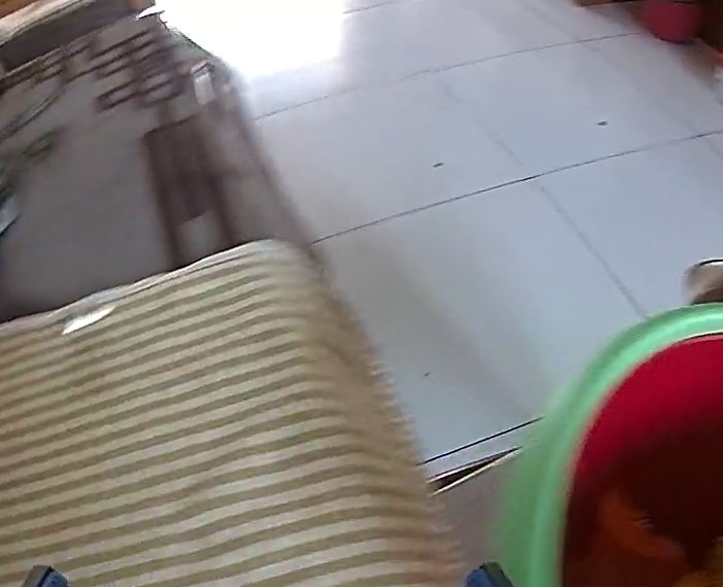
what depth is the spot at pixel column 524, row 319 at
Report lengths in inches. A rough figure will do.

49 in

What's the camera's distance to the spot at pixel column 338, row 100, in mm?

1851 mm

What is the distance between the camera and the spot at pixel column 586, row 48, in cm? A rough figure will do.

194 cm

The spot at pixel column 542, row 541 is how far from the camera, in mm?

165 mm

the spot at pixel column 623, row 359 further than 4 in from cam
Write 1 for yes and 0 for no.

1

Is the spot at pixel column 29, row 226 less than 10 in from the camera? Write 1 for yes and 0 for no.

0

